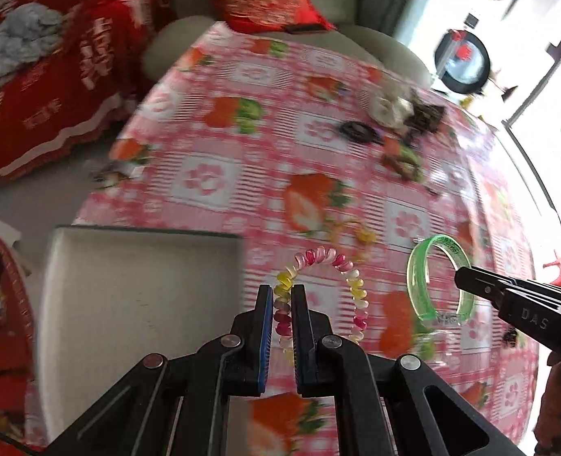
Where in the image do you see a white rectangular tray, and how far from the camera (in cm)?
(137, 295), 20.4 cm

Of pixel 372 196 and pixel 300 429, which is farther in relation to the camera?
pixel 372 196

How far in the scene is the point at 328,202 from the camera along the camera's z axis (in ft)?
0.939

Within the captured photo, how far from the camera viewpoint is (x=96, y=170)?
273 millimetres

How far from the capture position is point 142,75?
645mm

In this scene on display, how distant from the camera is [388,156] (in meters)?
0.318

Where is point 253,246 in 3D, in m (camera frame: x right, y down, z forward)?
(-0.027, 0.019, 0.251)

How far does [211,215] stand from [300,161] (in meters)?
0.129

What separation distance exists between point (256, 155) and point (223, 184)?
5.9cm

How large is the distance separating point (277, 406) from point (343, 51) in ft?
2.933

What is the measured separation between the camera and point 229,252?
0.229 metres

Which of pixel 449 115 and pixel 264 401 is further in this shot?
pixel 449 115

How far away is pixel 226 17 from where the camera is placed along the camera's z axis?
2.140 ft

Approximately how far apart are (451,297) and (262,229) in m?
0.252

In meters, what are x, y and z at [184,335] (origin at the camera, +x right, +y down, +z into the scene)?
(-0.086, 0.096, 0.198)

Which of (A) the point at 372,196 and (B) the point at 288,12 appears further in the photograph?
(B) the point at 288,12

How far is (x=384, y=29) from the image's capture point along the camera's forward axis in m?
0.835

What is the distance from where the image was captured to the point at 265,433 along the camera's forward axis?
0.175 metres
